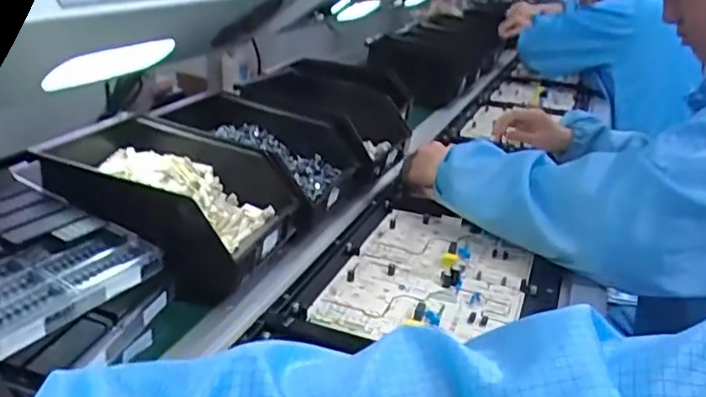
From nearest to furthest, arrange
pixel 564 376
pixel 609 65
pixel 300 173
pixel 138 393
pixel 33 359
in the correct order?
pixel 564 376 < pixel 138 393 < pixel 33 359 < pixel 300 173 < pixel 609 65

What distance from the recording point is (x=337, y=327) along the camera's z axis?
57.5cm

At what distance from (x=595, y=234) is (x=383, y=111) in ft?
1.292

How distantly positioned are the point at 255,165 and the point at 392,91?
17.81 inches

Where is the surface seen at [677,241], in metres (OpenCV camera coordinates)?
(0.322, 0.043, 0.586)

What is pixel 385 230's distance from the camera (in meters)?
0.763

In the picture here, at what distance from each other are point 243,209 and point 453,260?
0.244 meters

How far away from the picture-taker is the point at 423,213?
0.815 metres

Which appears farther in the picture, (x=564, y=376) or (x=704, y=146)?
(x=704, y=146)

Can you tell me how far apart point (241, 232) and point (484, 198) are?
0.292 meters

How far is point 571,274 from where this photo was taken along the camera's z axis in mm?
644

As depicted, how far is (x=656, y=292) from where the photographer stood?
2.050ft

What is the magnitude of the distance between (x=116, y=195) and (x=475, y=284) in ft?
1.254

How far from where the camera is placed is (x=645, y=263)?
0.606 meters

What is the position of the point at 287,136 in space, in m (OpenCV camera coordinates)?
(-0.089, -0.085, 0.801)

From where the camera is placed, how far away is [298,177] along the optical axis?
0.747 metres

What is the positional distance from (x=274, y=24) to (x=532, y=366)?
2.804ft

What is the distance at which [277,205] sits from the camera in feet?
2.181

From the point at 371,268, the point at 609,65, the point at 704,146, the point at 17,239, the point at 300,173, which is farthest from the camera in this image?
the point at 609,65

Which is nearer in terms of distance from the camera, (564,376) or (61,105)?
(564,376)

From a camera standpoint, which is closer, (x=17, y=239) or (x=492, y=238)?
(x=17, y=239)

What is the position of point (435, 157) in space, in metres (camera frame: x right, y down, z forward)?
(0.117, -0.059, 0.839)

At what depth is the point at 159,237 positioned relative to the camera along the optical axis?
0.542 meters
